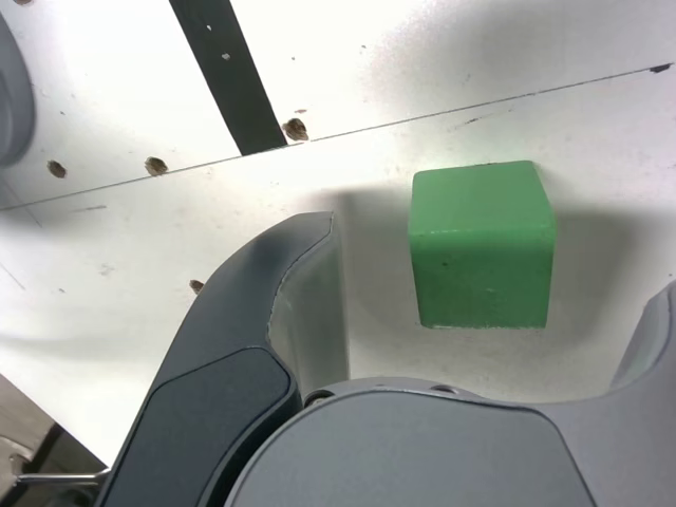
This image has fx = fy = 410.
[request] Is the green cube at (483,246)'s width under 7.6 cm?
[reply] Yes.
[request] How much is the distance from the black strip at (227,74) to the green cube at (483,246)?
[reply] 10.2 cm.
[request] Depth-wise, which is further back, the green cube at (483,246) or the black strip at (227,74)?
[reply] The black strip.
